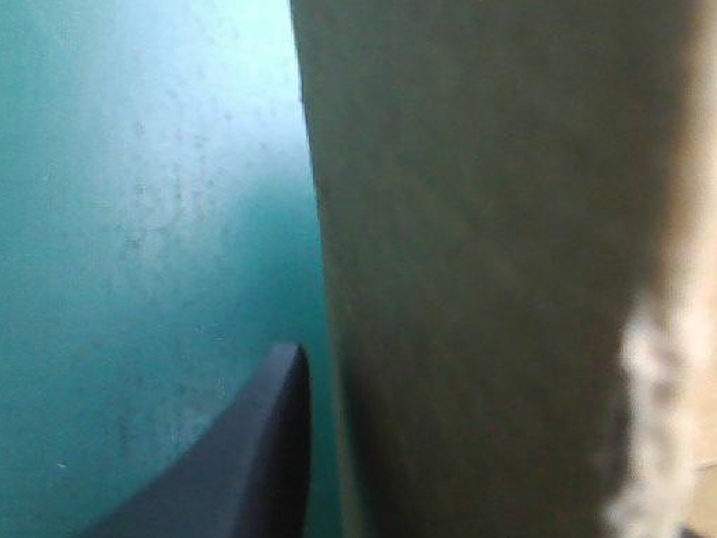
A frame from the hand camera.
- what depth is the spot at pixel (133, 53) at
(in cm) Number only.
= 30.9
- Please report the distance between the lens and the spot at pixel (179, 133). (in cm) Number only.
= 31.3
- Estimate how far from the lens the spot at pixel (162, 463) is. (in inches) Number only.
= 12.2
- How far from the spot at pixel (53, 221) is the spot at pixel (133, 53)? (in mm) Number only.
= 83
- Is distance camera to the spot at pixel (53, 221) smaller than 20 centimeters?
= No
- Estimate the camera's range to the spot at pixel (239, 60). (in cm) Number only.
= 31.9
